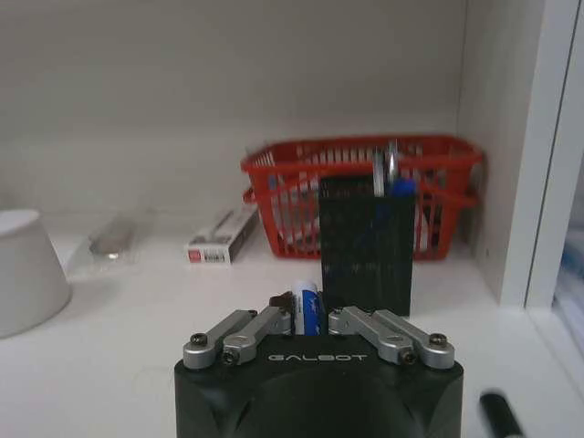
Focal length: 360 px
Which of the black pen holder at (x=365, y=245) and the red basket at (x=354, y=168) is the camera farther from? The red basket
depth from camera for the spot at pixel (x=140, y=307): 34.7 centimetres
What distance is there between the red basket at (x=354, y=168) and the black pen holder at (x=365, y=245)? 8.7 centimetres
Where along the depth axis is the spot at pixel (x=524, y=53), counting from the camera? 25.5 centimetres
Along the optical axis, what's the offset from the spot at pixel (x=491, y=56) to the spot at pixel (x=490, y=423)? -14.1 centimetres
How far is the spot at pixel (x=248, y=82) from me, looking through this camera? 51.8 centimetres
